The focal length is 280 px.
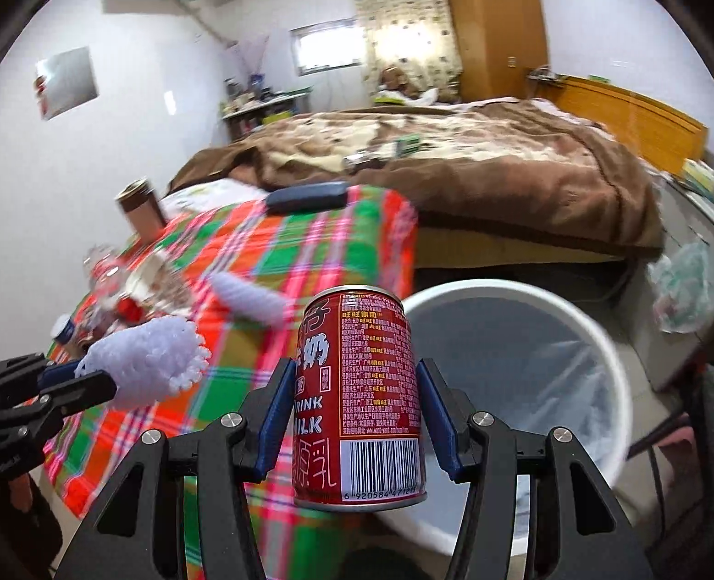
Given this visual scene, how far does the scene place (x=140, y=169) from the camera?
120.8cm

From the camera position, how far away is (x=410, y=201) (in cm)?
61.7

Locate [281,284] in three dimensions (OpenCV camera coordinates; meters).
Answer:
(-0.084, -0.007, 0.306)

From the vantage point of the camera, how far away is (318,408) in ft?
0.285

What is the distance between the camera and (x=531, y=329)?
243 millimetres

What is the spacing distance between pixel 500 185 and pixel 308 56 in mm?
2588

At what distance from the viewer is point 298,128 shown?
129.9 cm

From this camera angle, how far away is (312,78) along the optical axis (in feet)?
7.052

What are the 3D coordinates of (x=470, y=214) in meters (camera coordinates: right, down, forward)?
(0.266, -0.177, 0.608)

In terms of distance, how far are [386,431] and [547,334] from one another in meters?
0.235

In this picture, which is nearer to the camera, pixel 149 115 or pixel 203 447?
pixel 203 447

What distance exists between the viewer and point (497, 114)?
1301 millimetres

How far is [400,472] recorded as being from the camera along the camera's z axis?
7.5cm

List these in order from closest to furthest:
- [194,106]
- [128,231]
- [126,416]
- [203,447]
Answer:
[203,447] < [126,416] < [128,231] < [194,106]

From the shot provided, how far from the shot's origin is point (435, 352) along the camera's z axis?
0.284 metres

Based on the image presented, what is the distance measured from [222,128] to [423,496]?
9.091ft

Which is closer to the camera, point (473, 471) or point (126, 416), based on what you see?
point (473, 471)

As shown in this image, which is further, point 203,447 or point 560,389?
point 560,389

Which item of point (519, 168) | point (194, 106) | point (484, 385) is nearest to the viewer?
point (484, 385)

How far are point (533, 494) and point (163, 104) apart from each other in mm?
2286

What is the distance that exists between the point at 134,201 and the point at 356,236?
0.478 metres

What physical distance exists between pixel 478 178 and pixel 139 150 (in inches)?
71.12

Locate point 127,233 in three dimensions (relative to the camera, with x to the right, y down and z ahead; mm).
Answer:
(-1283, -325, 1174)
